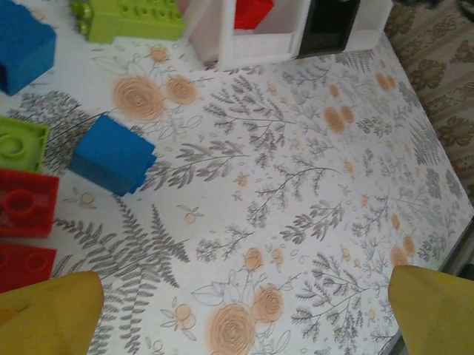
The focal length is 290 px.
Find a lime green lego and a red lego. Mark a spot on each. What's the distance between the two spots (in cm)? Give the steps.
Lime green lego: at (104, 20), depth: about 20.7 cm
Red lego: at (28, 195), depth: about 15.1 cm
Difference across the image: about 12.4 cm
Depth difference = 20.7 - 15.1 = 5.6 cm
Distance = sqrt(difference across the image^2 + depth difference^2) = sqrt(12.4^2 + 5.6^2) = 13.6 cm
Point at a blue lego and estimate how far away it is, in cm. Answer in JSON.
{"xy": [27, 40], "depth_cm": 16.7}
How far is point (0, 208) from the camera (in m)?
0.144
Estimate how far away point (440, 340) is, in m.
0.072
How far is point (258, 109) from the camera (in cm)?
30.9
